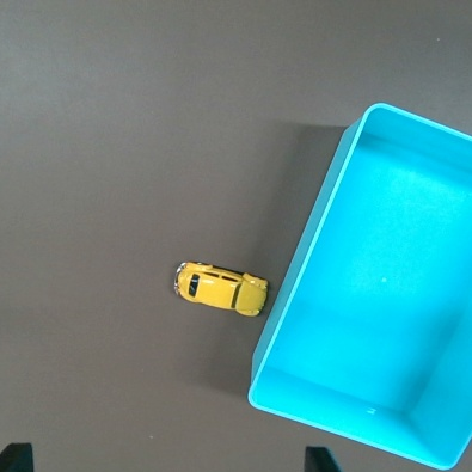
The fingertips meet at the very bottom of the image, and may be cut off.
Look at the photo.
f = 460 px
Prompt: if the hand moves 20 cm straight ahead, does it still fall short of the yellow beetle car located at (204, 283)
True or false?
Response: true

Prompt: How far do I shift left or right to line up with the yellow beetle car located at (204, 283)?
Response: It comes to 1.6 cm to the right.

